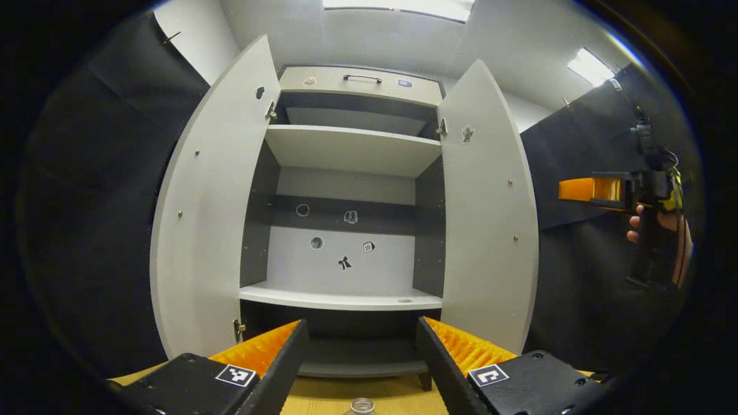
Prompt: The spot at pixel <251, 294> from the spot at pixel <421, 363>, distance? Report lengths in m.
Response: about 0.435 meters

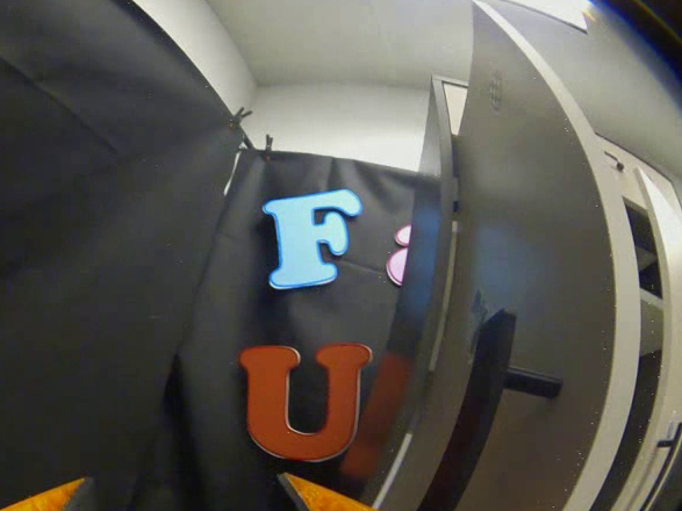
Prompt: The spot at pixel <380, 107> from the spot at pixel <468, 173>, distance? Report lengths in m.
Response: about 2.064 meters

